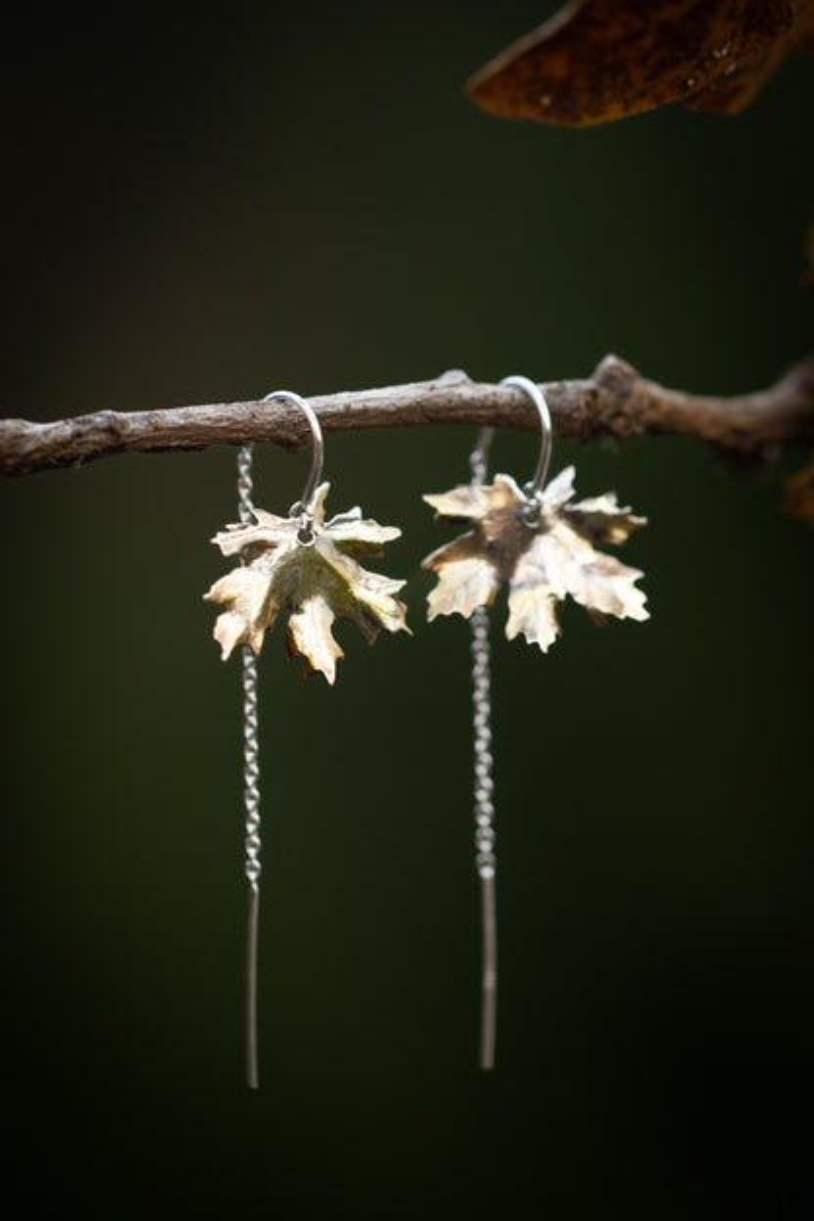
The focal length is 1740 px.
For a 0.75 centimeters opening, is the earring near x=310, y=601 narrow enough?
No.
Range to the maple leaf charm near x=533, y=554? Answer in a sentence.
The scene depth at the maple leaf charm near x=533, y=554 is 16.9 centimeters.
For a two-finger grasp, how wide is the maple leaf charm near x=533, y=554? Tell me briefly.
The maple leaf charm near x=533, y=554 measures 2.1 centimeters across.
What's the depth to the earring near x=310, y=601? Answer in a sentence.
The distance between the camera and the earring near x=310, y=601 comes out to 15.8 centimeters.
